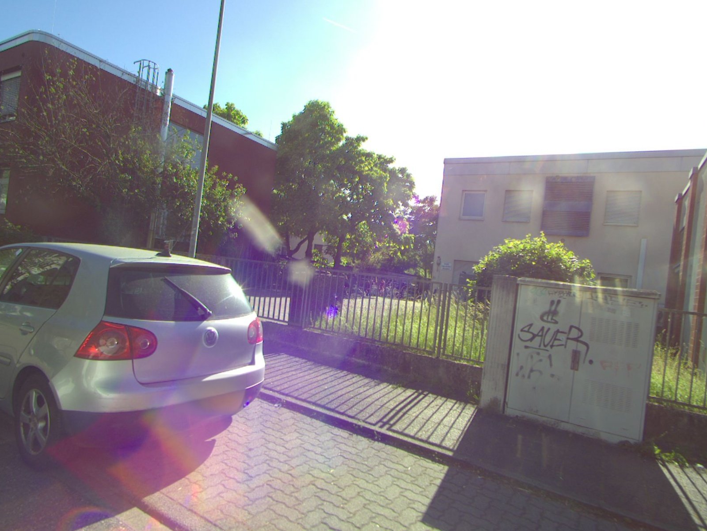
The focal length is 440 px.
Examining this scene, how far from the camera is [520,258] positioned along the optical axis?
9.93 m

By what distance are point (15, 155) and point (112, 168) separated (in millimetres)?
2982

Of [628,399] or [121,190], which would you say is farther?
[121,190]

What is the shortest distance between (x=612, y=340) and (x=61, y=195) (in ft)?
65.5

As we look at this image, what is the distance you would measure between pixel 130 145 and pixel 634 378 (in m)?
17.3

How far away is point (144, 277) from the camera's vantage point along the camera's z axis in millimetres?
3085

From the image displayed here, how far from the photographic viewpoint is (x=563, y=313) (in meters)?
4.86

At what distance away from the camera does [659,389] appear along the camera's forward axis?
5176 millimetres

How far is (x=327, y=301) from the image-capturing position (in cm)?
845

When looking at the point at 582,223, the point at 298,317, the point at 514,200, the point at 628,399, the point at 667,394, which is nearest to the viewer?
the point at 628,399

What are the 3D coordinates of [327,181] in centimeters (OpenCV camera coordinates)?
(-164, -518, 2808)

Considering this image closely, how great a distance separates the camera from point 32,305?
3.17 metres

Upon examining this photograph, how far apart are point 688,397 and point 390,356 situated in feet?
12.1

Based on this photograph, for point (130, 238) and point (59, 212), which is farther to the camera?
point (130, 238)

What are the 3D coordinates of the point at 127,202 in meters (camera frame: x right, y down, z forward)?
(-8.94, -2.40, 17.28)

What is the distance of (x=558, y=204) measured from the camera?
2084 cm

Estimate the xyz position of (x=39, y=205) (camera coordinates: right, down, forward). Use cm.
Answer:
(-1234, -224, 1719)

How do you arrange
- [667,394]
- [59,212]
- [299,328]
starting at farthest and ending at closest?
1. [59,212]
2. [299,328]
3. [667,394]

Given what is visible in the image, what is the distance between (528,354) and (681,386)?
5.61ft

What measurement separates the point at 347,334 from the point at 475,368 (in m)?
2.17

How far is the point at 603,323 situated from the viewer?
467 centimetres

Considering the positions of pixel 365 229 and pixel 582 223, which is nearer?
pixel 582 223

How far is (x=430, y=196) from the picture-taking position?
159ft
